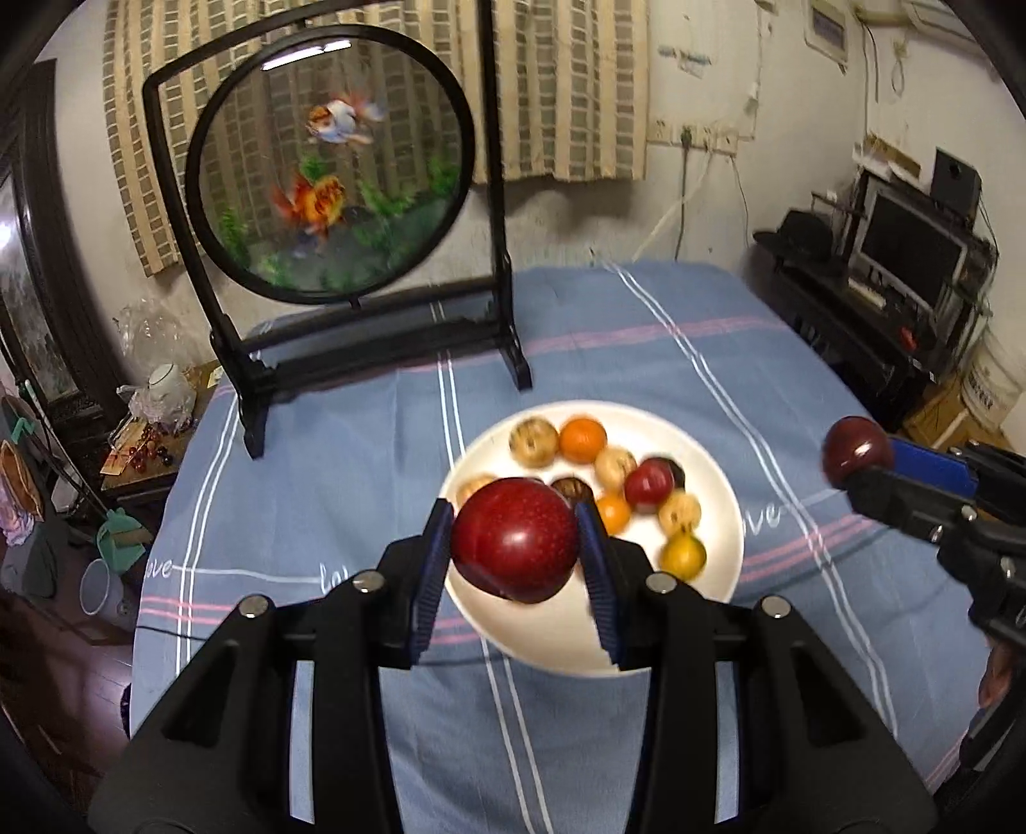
Edge to edge, the large red plum at <517, 537> spans 37 mm.
The 3D distance between the blue striped tablecloth at <334, 462> and the white plate at <728, 514> comes to 383 mm.
Between the large red plum at <517, 537> and the blue striped tablecloth at <334, 462>, the nearer to the camera turns out to be the large red plum.
